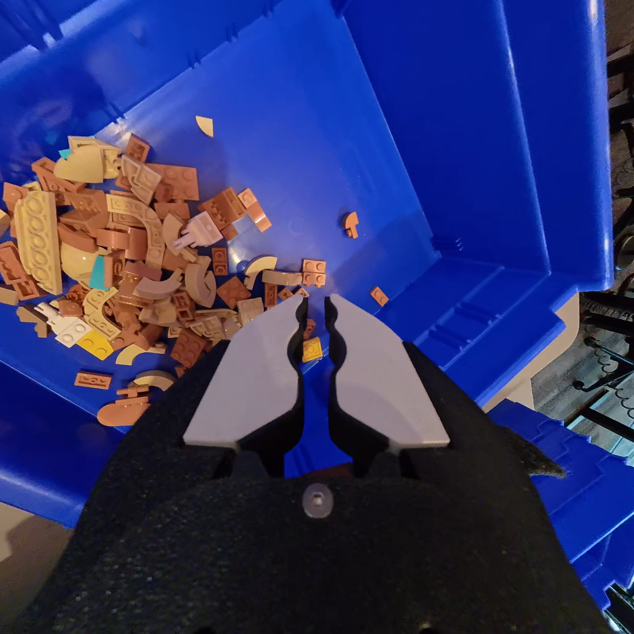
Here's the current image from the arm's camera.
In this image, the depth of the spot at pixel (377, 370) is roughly 0.083 metres.
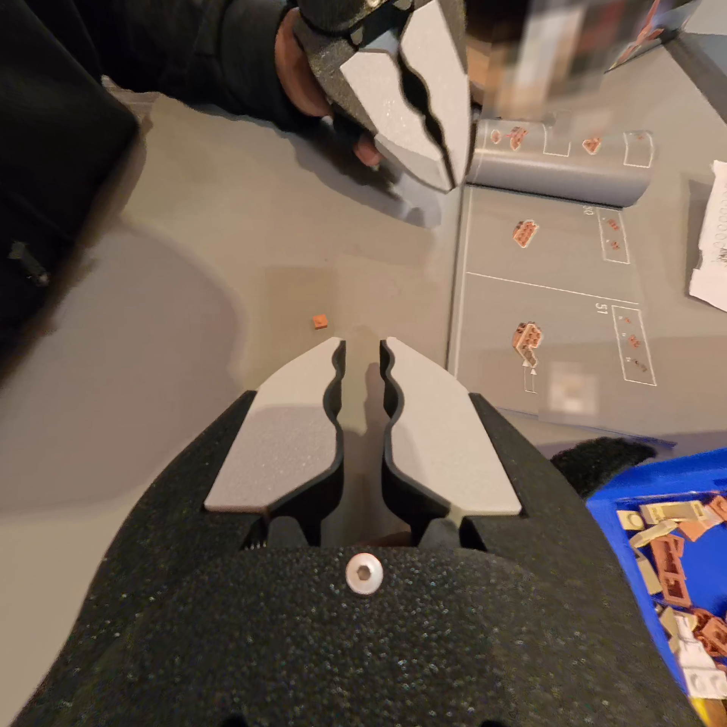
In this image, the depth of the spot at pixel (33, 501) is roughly 0.144 metres.
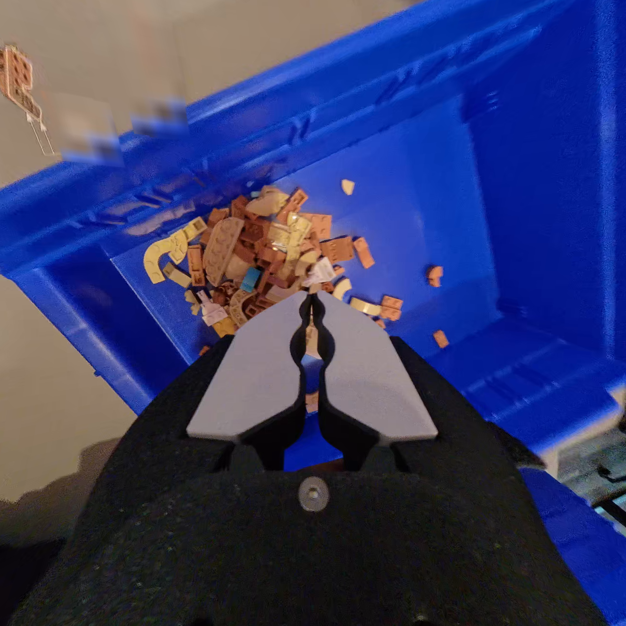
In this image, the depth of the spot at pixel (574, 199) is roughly 0.152 metres.
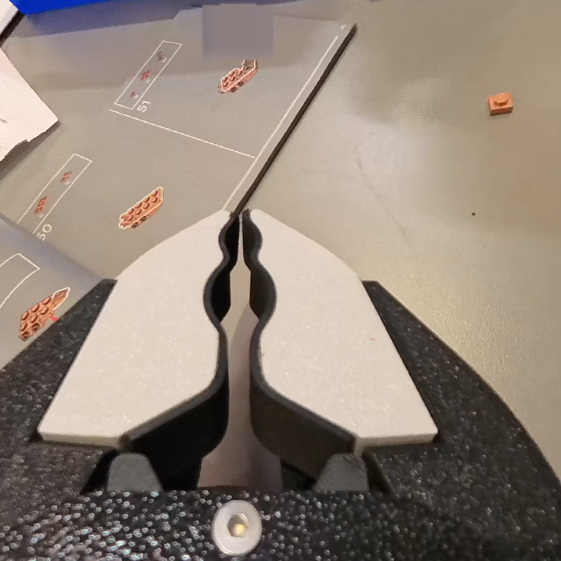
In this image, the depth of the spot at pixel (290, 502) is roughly 0.054 metres.
